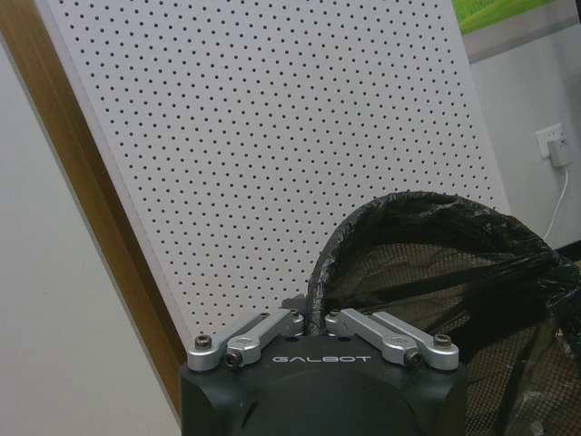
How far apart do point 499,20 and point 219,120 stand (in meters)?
0.860

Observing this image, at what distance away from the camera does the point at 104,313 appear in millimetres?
490

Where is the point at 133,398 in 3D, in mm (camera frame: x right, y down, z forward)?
(-225, 279, 502)

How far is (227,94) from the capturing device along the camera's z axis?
0.424 m

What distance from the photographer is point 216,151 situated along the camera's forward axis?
43.2 cm

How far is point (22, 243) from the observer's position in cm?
46.3

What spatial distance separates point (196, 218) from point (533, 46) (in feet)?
3.245

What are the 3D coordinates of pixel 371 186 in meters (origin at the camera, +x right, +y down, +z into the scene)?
(0.121, -0.039, 0.443)

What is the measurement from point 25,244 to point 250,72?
1.287ft

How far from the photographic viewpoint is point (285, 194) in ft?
1.437

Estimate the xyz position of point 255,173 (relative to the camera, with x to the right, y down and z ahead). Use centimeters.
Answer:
(-3.4, -5.5, 43.3)

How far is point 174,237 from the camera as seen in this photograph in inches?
18.29

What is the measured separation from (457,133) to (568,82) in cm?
71.7

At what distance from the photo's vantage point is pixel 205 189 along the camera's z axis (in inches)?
17.22

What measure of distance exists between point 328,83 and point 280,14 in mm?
102

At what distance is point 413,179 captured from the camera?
44.1 centimetres

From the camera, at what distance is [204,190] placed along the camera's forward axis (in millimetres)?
438

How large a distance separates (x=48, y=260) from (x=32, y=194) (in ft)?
0.311
